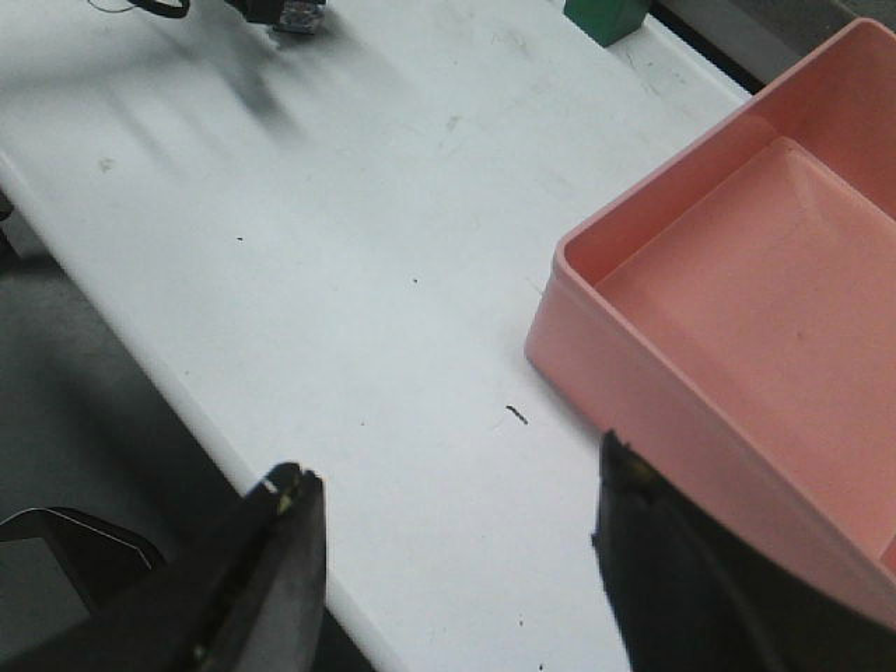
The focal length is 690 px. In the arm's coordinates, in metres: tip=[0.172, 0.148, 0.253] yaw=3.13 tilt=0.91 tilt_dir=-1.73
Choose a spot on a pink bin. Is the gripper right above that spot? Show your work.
Pink bin: at (717, 315)
Spot straight below the gripper: (366, 651)
Gap right in the image: about 0.212 m
Gap up in the image: about 0.190 m
Image right, in the arm's axes = (cos(yaw), sin(yaw)) = (cos(3.13), sin(3.13)) = (-1.000, 0.012)
Image up, in the arm's axes = (-sin(yaw), cos(yaw)) = (-0.012, -1.000)
Move = gap right * image right + gap up * image up = 0.212 * (-1.000, 0.012) + 0.190 * (-0.012, -1.000) = (-0.214, -0.187) m
New position = tip + move = (0.172, 0.148) + (-0.214, -0.187) = (-0.042, -0.039) m
Distance to move = sqrt((-0.214)^2 + (-0.187)^2) = 0.284 m
Lined up (within 0.02 m)? 0.284 >= 0.02, so no
